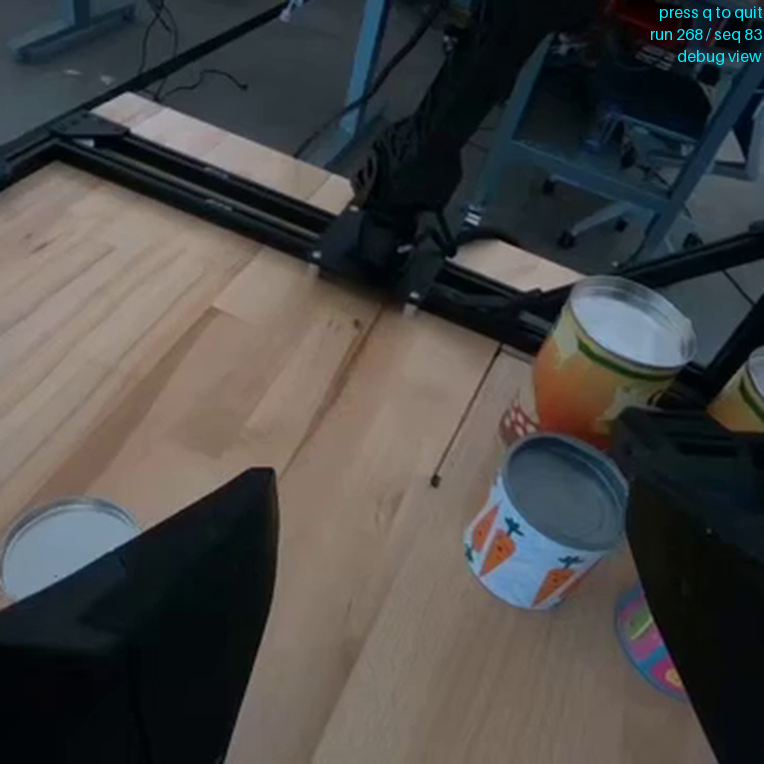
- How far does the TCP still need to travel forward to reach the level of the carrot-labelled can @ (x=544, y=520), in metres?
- about 0.168 m
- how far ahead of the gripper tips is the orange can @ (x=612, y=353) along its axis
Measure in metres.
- about 0.221 m
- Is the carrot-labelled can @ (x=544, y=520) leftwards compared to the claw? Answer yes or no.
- no
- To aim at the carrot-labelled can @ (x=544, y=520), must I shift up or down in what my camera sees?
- down
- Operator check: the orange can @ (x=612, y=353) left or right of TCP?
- right
